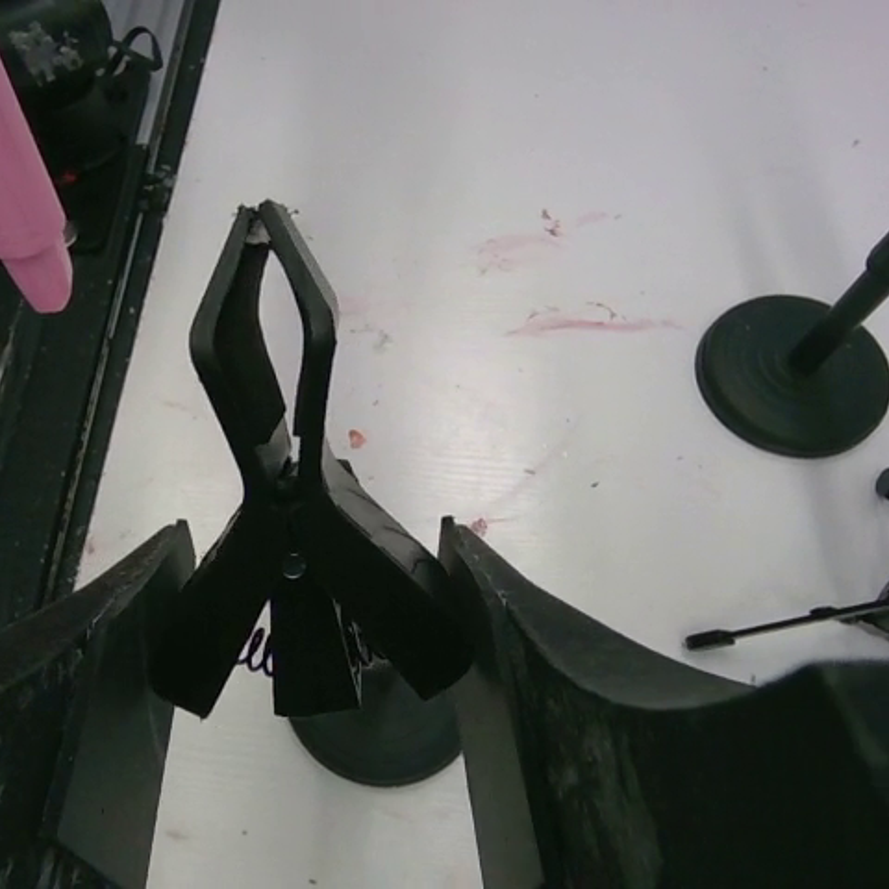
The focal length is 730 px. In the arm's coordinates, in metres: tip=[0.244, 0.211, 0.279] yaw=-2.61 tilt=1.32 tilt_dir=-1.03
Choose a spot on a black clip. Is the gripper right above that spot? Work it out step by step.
Black clip: at (310, 547)
Where the gripper would land: (316, 544)
Error right in the image ≈ 0.001 m
Error up in the image ≈ -0.008 m
Image right, in the arm's axes = (cos(yaw), sin(yaw)) = (cos(-2.61), sin(-2.61)) = (-0.862, -0.507)
Image up, in the arm's axes = (-sin(yaw), cos(yaw)) = (0.507, -0.862)
Move = error right · image right + error up · image up = 0.001 · (-0.862, -0.507) + (-0.008) · (0.507, -0.862) = (-0.005, 0.006) m
Goal = tip + move = (0.244, 0.211) + (-0.005, 0.006) = (0.239, 0.217) m
Length of the move = √((-0.005)² + 0.006²) = 0.008 m
Lined up (within 0.02 m)? 0.008 < 0.02, so yes
